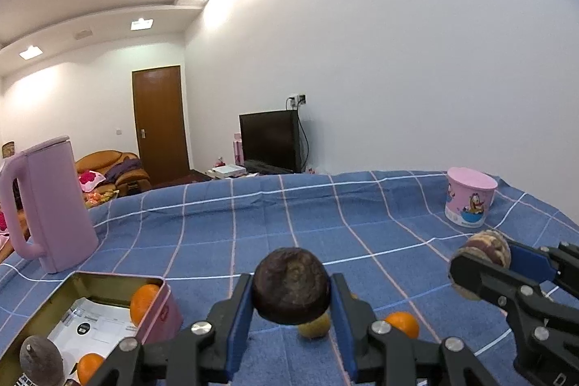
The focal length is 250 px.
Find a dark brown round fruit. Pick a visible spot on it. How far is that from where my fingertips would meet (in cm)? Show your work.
Where the fingertips would meet: at (290, 282), depth ≈ 13.1 cm
Dark brown round fruit: at (290, 280), depth ≈ 11.0 cm
Forward = object depth - fingertip depth = 11.0 - 13.1 = -2.1 cm
Right of the fingertips ≈ 0.0 cm
Down from the fingertips ≈ -0.6 cm
Distance = √(forward² + right² + down²) = √((-2.1)² + 0.0² + (-0.6)²) = 2.2 cm
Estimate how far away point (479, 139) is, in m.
0.792
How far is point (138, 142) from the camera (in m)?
3.455
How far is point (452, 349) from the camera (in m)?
0.060
